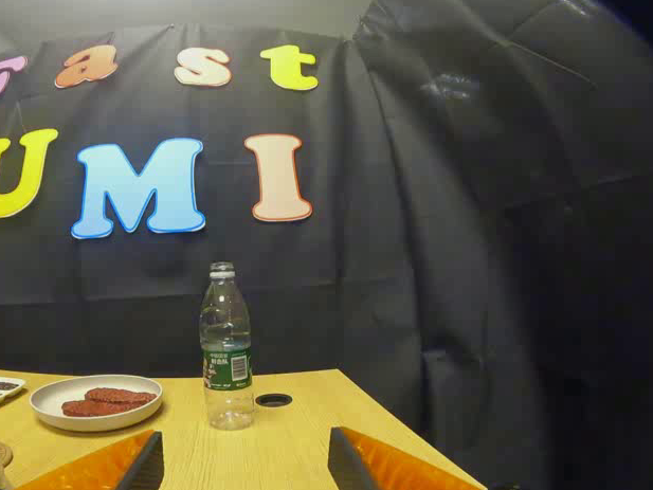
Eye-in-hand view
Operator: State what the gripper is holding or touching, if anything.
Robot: The gripper isn't holding or touching anything.
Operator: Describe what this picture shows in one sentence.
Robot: A clear plastic bottle with a green label and a plate holding two reddish-brown pieces of food sit on a light wooden table, in front of a black backdrop decorated with colourful letters, with two orange and black gripper fingers at the bottom.
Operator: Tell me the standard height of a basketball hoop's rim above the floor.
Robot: 10 feet (about 3.05 metres)
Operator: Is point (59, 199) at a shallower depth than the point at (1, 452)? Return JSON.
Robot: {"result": false}
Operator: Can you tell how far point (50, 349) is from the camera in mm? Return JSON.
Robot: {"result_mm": 624}
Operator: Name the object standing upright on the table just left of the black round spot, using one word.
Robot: Bottle
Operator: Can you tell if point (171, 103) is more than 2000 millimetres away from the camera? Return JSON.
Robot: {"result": false}
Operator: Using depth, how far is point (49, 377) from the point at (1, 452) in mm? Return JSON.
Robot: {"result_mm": 389}
